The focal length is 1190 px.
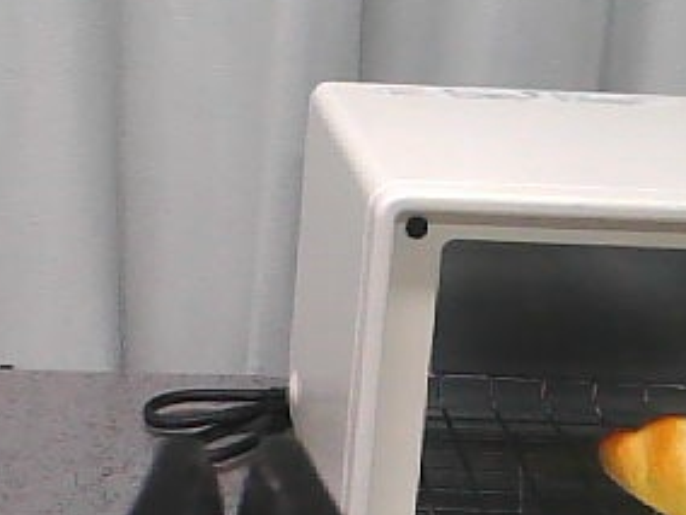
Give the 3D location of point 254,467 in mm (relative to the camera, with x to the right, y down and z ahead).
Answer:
(-8, 18, 103)

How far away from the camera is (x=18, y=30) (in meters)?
0.657

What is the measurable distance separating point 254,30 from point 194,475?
0.606 metres

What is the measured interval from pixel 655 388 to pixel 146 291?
30.6cm

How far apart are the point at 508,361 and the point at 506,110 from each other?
4.56 inches

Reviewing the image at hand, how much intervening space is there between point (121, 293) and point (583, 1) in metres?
0.331

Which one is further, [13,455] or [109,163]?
[109,163]

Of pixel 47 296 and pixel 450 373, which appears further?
pixel 47 296

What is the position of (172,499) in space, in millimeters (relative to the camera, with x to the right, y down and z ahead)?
(-14, 19, 96)

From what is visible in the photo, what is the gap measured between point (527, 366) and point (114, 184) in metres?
0.276

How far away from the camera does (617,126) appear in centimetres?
52.8

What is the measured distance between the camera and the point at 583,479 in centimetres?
60.7

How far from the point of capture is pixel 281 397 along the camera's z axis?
0.679 metres

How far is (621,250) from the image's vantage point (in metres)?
0.486

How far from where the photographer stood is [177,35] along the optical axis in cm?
68.5

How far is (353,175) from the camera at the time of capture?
0.439 metres

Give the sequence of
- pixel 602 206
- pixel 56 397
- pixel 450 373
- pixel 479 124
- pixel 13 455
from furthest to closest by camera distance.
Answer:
1. pixel 56 397
2. pixel 13 455
3. pixel 450 373
4. pixel 479 124
5. pixel 602 206

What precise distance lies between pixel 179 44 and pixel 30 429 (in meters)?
0.235

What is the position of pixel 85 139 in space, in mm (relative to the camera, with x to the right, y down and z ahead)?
(-151, -69, 684)

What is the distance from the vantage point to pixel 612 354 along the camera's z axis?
22.54 inches

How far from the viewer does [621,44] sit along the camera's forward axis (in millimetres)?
735

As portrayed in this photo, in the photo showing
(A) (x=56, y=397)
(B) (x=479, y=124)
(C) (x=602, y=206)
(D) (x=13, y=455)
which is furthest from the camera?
(A) (x=56, y=397)

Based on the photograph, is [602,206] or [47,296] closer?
[602,206]
